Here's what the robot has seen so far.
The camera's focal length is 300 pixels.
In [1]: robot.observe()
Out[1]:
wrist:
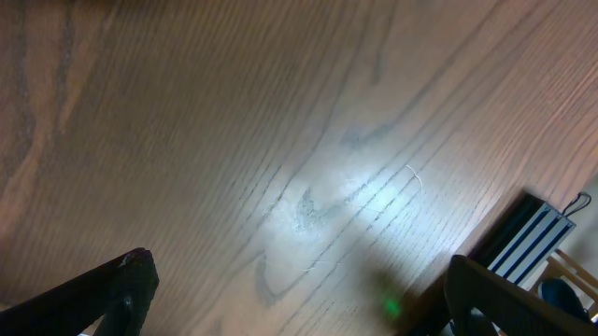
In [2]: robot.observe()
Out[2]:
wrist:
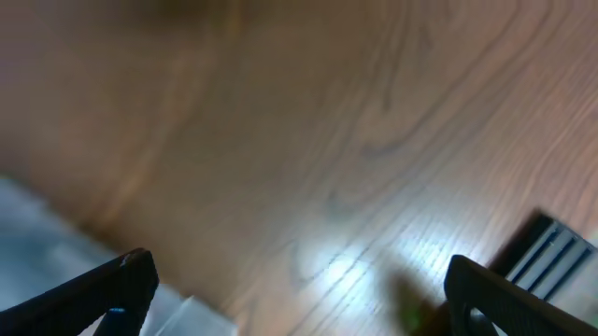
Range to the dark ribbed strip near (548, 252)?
31.7 cm
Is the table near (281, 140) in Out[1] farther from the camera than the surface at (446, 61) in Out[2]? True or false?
false
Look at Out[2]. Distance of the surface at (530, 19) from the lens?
30.3 cm
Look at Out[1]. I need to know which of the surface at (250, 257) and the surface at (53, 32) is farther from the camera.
the surface at (250, 257)
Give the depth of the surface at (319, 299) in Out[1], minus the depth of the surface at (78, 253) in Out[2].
-5.0 cm
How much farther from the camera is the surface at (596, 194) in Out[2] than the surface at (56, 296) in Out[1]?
26.1 cm
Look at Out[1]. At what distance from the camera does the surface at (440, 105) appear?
25.2 cm
